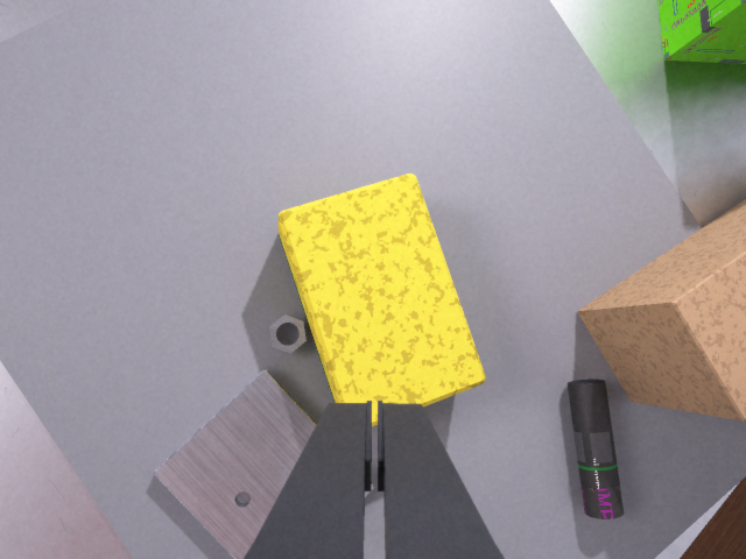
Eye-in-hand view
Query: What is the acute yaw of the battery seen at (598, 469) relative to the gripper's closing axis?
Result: Approximately 84°.
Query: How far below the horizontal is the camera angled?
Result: Approximately 79°.
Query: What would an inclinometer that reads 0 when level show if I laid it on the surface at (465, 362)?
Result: Approximately 0°.
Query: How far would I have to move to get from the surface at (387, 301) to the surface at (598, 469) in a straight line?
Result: Approximately 14 centimeters.
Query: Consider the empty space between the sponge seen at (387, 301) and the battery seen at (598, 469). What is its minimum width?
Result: Approximately 6 centimeters.
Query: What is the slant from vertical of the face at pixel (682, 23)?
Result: Approximately 0°.
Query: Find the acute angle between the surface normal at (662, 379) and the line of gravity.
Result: Approximately 90°.
